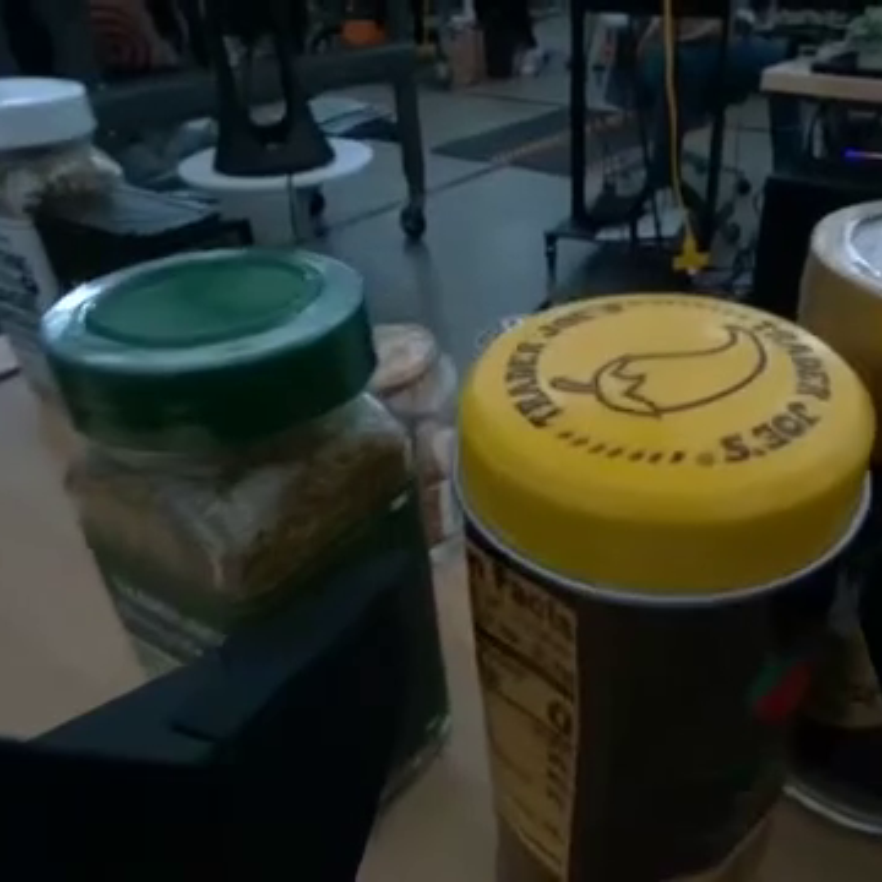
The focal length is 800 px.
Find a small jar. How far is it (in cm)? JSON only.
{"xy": [243, 476], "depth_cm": 11.4}
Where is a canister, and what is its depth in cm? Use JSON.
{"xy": [667, 415], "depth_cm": 8.1}
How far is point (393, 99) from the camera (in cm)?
289.5
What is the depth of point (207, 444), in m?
0.108
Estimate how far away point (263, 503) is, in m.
0.115
